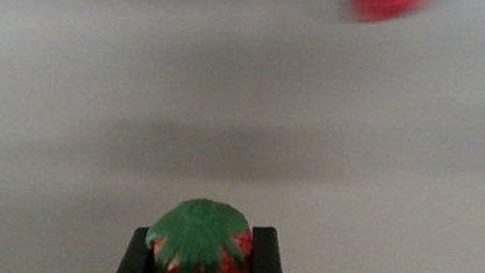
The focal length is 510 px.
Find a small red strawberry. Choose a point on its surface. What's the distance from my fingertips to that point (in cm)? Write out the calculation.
Where the fingertips would meet: at (205, 253), depth ≈ 16.4 cm
Small red strawberry: at (202, 243), depth ≈ 13.9 cm
Forward = object depth − fingertip depth = 13.9 − 16.4 = -2.5 cm
Right of the fingertips ≈ 0.1 cm
Down from the fingertips ≈ -1.2 cm
Straight-line distance = √(forward² + right² + down²) = √((-2.5)² + 0.1² + (-1.2)²) = 2.8 cm
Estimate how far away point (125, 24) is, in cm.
24.9
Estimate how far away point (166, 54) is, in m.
0.251
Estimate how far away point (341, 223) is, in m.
0.263
